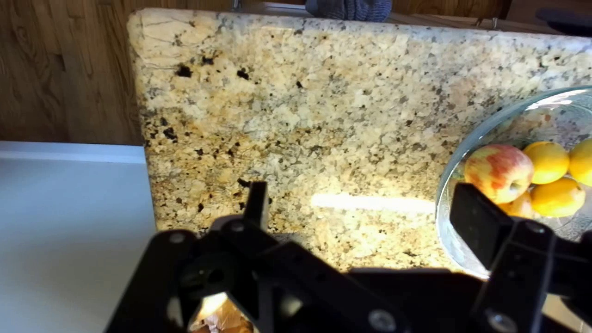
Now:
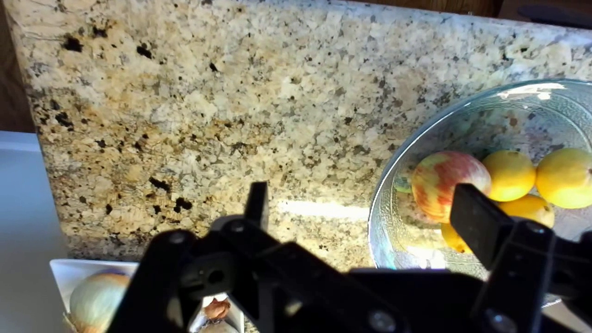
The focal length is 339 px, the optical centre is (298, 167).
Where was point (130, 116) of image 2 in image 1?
[226, 128]
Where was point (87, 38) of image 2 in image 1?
[196, 65]
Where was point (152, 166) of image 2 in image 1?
[241, 169]
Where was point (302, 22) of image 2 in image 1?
[375, 45]
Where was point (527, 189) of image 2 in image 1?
[563, 173]
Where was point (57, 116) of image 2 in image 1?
[165, 131]
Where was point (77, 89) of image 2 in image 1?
[184, 108]
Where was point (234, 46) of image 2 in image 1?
[318, 66]
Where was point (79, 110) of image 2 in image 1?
[184, 125]
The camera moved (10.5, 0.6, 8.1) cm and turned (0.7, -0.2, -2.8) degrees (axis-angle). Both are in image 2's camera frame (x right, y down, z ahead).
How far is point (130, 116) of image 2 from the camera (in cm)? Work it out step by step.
Same point in image 1: (226, 128)
Lens distortion: small
With the camera's turn undone = (226, 128) rotated by (-0.7, 0.2, 2.8) degrees = (229, 129)
Disparity in x = 229 − 130 = 99 px
Pixels from centre = 229 − 298 = -69 px
Depth = (focal length × move right − pixels from centre × move ahead) ÷ disparity = (339 × 10.5 − (-69) × 8.1) ÷ 99 = (3559.5 − (-558.9)) ÷ 99 = 4118.4 ÷ 99 = 41.6 cm
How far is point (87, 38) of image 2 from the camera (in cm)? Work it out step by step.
Same point in image 1: (196, 65)
Lens distortion: small
With the camera's turn undone = (196, 65) rotated by (-0.7, 0.2, 2.8) degrees = (203, 65)
Disparity in x = 203 − 87 = 116 px
Pixels from centre = 203 − 298 = -95 px
Depth = (focal length × move right − pixels from centre × move ahead) ÷ disparity = (339 × 10.5 − (-95) × 8.1) ÷ 116 = (3559.5 − (-769.5)) ÷ 116 = 4329 ÷ 116 = 37.3 cm
